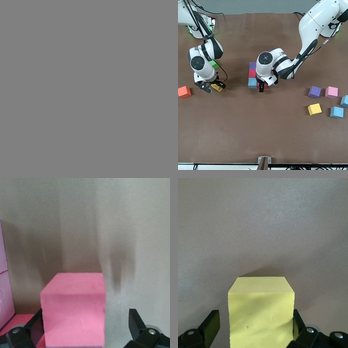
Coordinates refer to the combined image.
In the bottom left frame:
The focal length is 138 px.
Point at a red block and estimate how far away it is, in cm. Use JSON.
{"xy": [74, 314], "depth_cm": 12.3}
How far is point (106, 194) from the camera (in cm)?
15.5
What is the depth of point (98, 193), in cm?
15.4
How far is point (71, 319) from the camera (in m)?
0.125
